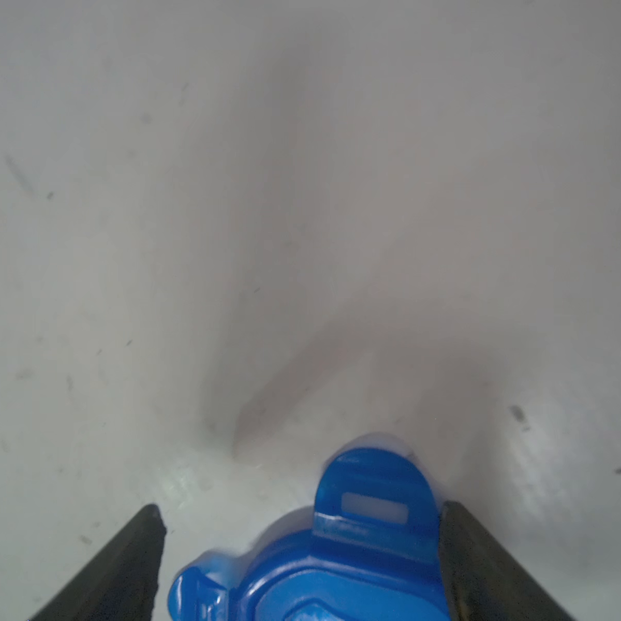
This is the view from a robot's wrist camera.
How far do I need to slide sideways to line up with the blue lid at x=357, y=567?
1.9 centimeters right, more or less.

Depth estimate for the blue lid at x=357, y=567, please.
Close to 9.2 centimeters.

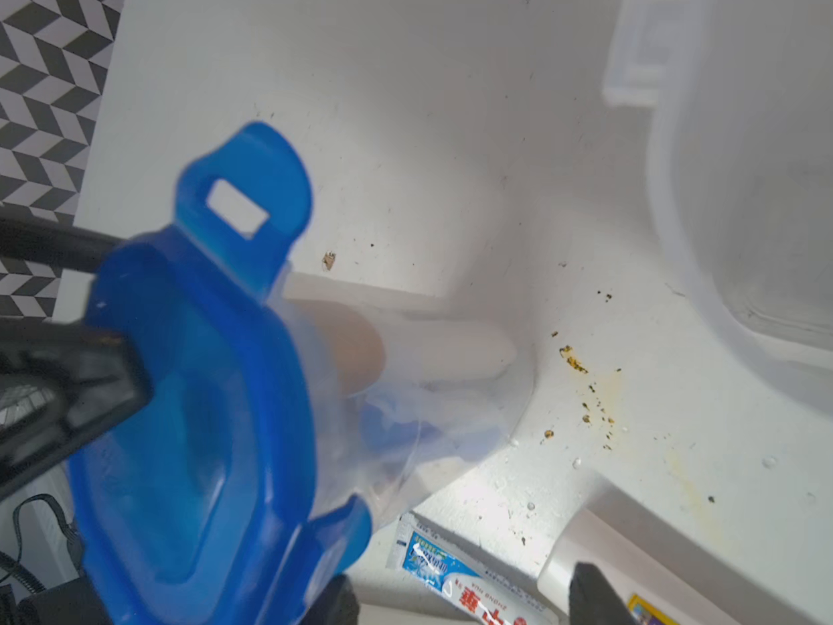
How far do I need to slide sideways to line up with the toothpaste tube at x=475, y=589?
1.7 centimeters right, more or less.

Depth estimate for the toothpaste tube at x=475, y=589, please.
Close to 20.8 centimeters.

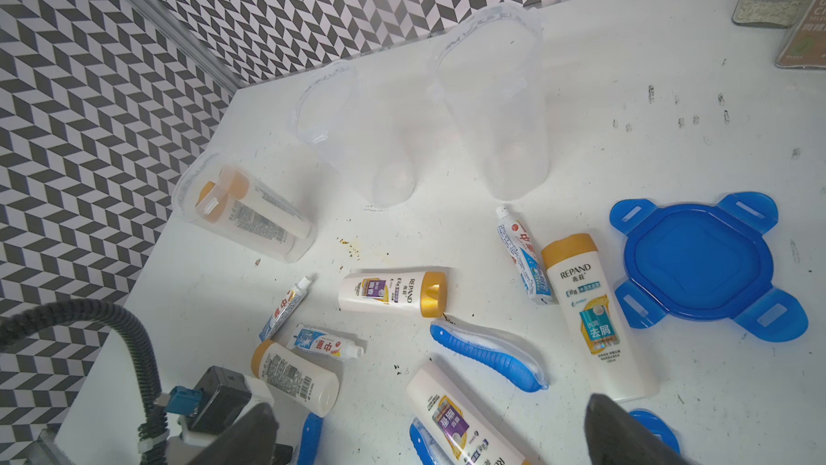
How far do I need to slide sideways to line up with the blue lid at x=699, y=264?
21.1 centimeters right, more or less.

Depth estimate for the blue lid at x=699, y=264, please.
Close to 22.5 centimeters.

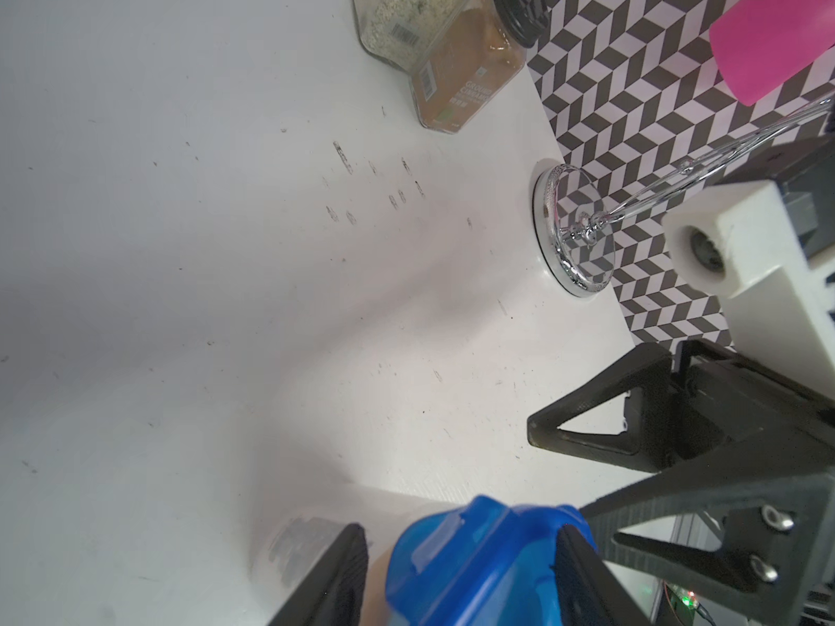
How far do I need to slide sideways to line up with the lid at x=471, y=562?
0.6 centimeters right, more or less.

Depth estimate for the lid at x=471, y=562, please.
Close to 8.2 centimeters.

